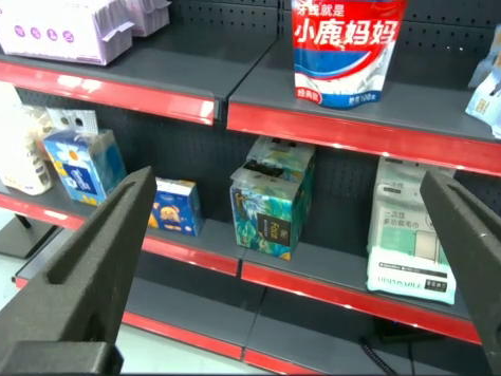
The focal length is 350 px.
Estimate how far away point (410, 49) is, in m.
0.650
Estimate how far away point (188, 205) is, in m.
0.734
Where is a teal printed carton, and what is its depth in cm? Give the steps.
Location: (86, 157)
Edges: (61, 176), (116, 148)
Size in pixels = sqrt((116 - 61)^2 + (176 - 148)^2) = 62 px
Actual size ≈ 14.4 cm
Depth = focal length * actual size / size in pixels = 350 * 14.4 / 62 = 81.3 cm
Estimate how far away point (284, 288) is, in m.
0.740
